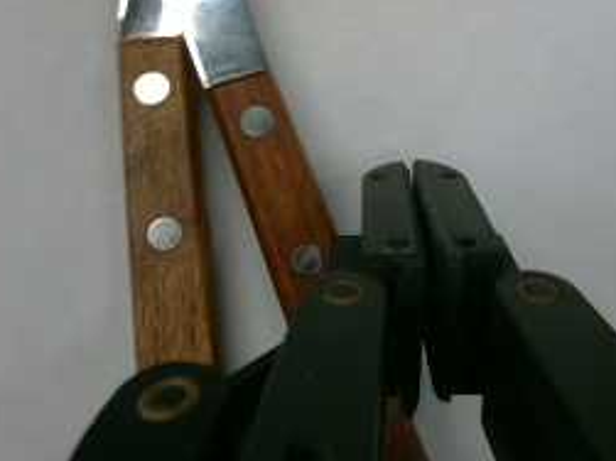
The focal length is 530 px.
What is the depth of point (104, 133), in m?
0.108
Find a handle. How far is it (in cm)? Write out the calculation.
Location: (168, 212)
Endpoints: (128, 205), (204, 200)
Span in the image = √((204 - 128)² + (205 - 200)²) = 76 px
True span ≈ 1.2 cm
Depth = focal length × true span / span in the image = 530 × 1.2 / 76 = 8.4 cm
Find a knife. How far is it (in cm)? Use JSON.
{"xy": [185, 3], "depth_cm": 9.3}
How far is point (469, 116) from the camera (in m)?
0.116
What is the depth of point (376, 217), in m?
0.079
